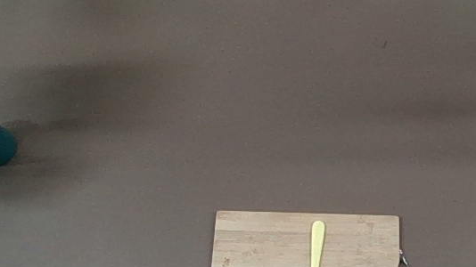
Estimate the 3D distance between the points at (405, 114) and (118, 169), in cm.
55.9
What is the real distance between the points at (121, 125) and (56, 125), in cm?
12.7
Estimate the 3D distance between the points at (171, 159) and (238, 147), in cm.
12.8
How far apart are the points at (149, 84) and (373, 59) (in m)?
0.451
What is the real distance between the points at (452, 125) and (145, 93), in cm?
60.5
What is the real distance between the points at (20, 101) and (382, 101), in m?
0.715
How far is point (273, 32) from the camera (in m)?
1.209
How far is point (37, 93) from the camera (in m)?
1.171
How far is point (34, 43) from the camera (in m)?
1.211
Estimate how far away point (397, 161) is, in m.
1.106
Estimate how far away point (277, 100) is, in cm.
115.4
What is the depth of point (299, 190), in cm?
109.4
